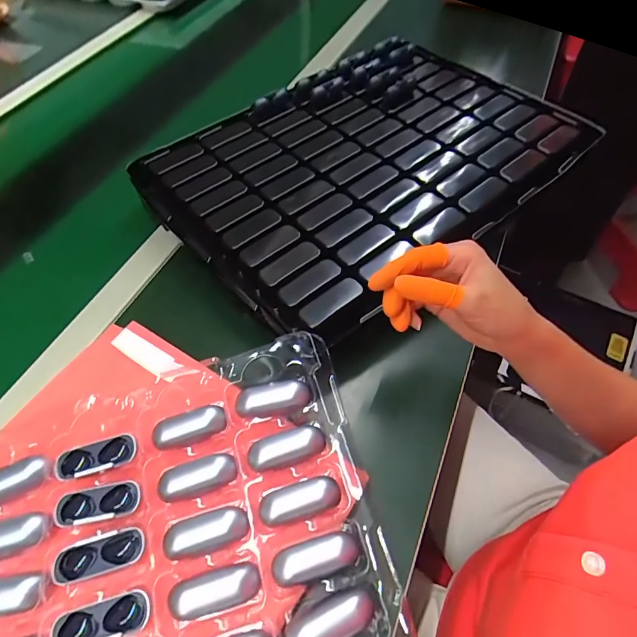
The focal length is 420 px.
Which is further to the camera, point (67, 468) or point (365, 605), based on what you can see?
point (67, 468)

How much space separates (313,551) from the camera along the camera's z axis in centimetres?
28.8

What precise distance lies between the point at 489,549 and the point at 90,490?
355 mm

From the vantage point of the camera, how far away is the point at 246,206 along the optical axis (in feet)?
1.490

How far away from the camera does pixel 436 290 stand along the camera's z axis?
0.301 m

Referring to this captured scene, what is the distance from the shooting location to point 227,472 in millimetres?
313

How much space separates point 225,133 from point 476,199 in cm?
31.6

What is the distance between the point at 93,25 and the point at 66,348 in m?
0.985

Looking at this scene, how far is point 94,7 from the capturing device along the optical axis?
3.152ft

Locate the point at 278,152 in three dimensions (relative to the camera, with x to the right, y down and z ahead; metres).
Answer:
(-0.048, -0.198, 0.503)

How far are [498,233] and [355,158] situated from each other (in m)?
0.184

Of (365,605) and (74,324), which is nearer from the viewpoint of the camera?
(365,605)

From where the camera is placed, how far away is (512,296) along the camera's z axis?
303 mm

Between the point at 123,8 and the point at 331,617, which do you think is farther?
the point at 123,8

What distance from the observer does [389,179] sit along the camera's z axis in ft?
1.547

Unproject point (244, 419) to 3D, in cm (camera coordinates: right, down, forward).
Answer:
(-5.9, 8.1, 33.8)

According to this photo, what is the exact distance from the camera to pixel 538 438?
1.055 meters

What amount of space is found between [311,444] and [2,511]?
0.236 meters

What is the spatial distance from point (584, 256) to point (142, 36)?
1.405 m

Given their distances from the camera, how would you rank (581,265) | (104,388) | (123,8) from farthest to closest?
(581,265) → (123,8) → (104,388)

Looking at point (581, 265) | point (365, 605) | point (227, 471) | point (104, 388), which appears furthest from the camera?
point (581, 265)

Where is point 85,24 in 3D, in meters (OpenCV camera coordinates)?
(-0.558, -0.706, 1.011)

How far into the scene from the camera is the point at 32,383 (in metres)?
0.384
